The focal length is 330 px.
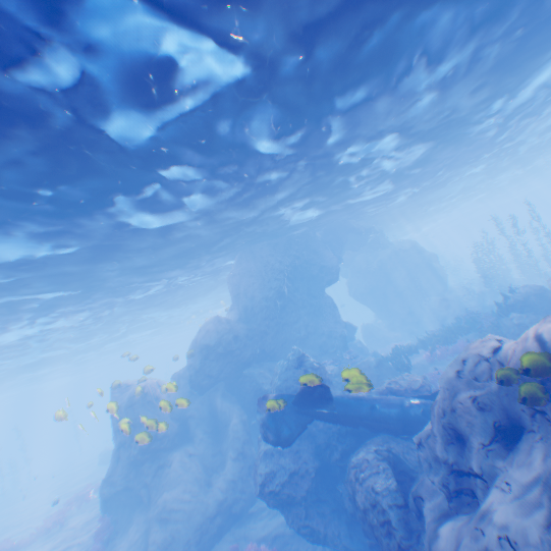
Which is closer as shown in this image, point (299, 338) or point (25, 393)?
point (299, 338)

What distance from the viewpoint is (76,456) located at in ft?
172

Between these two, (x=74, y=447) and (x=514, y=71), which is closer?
(x=514, y=71)

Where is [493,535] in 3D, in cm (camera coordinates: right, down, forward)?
(384, 454, 593)

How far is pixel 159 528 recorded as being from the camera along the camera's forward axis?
14.6 meters

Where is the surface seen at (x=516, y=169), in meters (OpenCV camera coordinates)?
(27.72, -12.21, 35.90)

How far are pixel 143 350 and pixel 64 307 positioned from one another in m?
54.0

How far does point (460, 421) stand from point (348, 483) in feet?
16.1

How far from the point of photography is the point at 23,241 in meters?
12.2

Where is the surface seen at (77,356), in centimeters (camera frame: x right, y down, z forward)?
(-2584, 1052, 4429)

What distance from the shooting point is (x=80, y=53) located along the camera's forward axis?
6253 mm

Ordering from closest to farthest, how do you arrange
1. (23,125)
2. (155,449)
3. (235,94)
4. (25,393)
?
(23,125), (235,94), (155,449), (25,393)

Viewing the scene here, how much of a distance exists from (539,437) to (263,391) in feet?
47.3

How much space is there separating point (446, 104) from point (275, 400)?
1441cm

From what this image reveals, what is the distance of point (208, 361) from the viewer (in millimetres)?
19567

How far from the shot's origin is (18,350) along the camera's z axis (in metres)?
28.3

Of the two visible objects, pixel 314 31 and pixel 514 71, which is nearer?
pixel 314 31

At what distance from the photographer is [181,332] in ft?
217

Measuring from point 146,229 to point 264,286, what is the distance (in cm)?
969

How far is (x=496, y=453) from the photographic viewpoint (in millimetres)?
6955

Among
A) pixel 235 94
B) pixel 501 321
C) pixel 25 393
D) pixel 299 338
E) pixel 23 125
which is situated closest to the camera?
pixel 23 125

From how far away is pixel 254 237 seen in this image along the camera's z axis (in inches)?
891

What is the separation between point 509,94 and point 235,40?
15.6 metres
